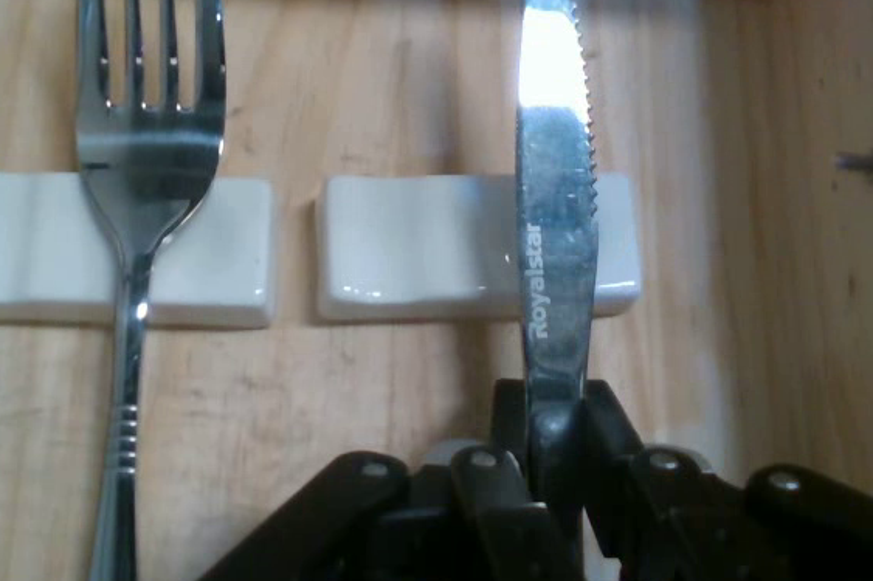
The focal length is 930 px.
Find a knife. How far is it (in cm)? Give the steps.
Pixel: (557, 226)
Edges: (516, 208), (594, 205)
Apparent size = √((594 - 516)² + (208 - 205)²) = 78 px
True size ≈ 1.5 cm
Distance = focal length · true size / apparent size = 930 · 1.5 / 78 = 17.9 cm
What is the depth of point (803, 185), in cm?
23.0
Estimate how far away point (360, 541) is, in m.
0.130
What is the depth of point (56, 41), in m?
0.239
